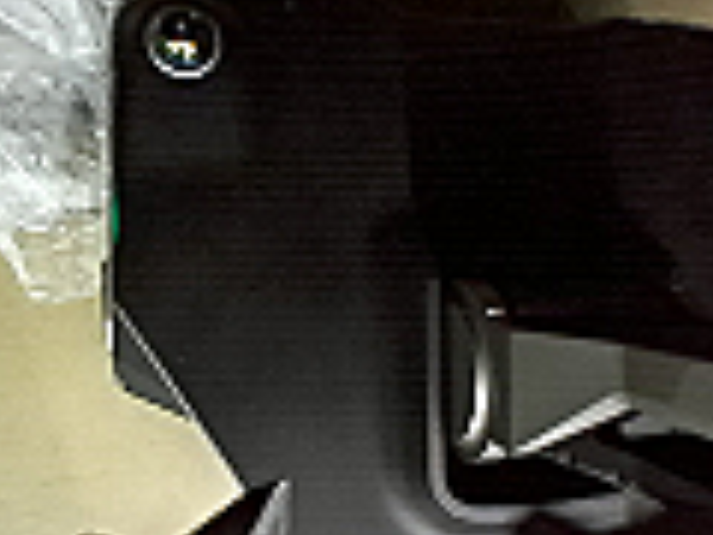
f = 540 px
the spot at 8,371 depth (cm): 66.6
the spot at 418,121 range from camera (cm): 43.8
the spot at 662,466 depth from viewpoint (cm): 24.8
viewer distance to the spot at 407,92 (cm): 43.7
